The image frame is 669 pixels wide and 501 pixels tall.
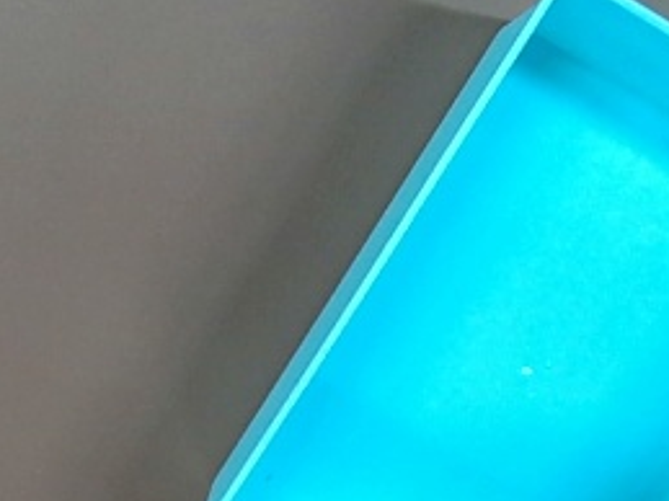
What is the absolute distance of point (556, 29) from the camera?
20.17 inches

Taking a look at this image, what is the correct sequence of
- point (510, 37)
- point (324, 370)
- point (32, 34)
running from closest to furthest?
point (510, 37)
point (32, 34)
point (324, 370)

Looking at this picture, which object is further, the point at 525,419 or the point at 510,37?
the point at 525,419

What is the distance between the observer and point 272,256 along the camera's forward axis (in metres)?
0.545

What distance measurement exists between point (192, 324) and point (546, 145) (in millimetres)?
206

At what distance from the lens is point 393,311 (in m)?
0.557

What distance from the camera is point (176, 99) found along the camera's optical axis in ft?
1.734

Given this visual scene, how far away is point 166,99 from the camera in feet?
1.732

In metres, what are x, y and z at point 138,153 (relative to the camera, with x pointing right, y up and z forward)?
(-0.104, 0.051, 0.530)

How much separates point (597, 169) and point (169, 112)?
0.733 ft

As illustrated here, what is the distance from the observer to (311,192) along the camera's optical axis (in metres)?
0.542

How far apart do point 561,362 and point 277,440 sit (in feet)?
0.524

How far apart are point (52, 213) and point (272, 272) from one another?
0.123m

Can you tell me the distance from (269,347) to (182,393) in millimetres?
56

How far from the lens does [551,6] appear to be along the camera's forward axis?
1.571 feet

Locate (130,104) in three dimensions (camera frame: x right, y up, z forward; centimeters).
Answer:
(-10.7, 7.7, 52.6)

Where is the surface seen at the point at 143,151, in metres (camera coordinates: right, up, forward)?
(-0.101, 0.053, 0.530)

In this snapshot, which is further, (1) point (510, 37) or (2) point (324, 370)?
(2) point (324, 370)

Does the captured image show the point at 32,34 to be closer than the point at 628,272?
Yes

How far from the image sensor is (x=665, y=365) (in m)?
0.575

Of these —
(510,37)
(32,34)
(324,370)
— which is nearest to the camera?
(510,37)

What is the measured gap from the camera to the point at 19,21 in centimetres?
51.5

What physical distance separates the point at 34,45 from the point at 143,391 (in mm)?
195
